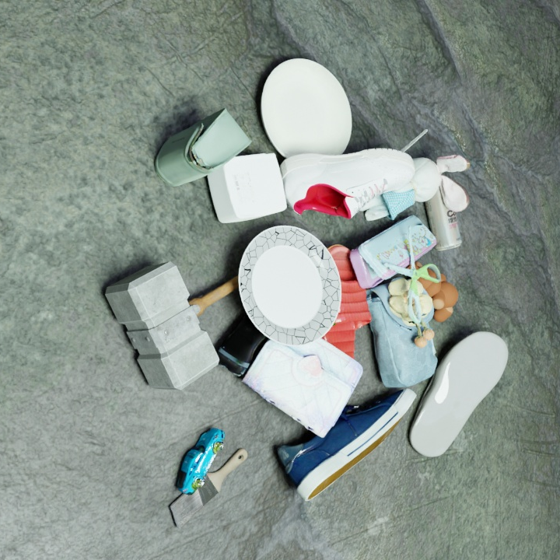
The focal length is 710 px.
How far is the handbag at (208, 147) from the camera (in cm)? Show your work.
Opposite edges: (158, 175), (238, 123)
Physical size across the view ≈ 13.7 cm
Size in pixels = √((238 − 158)² + (175 − 123)²) = 95 px
Distance = focal length × physical size ÷ size in pixels = 710 × 13.7 ÷ 95 = 102.4 cm
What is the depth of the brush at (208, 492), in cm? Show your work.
Opposite edges: (172, 518), (245, 449)
Physical size across the view ≈ 15.2 cm
Size in pixels = √((245 − 172)² + (518 − 449)²) = 100 px
Distance = focal length × physical size ÷ size in pixels = 710 × 15.2 ÷ 100 = 107.9 cm
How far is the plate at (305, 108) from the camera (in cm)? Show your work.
Opposite edges: (302, 58), (302, 154)
Physical size across the view ≈ 16.1 cm
Size in pixels = 154 − 58 = 96 px
Distance = focal length × physical size ÷ size in pixels = 710 × 16.1 ÷ 96 = 119.1 cm
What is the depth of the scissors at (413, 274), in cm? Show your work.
Opposite edges: (409, 227), (420, 332)
Physical size across the view ≈ 18.0 cm
Size in pixels = √((420 − 409)² + (332 − 227)²) = 106 px
Distance = focal length × physical size ÷ size in pixels = 710 × 18.0 ÷ 106 = 120.6 cm
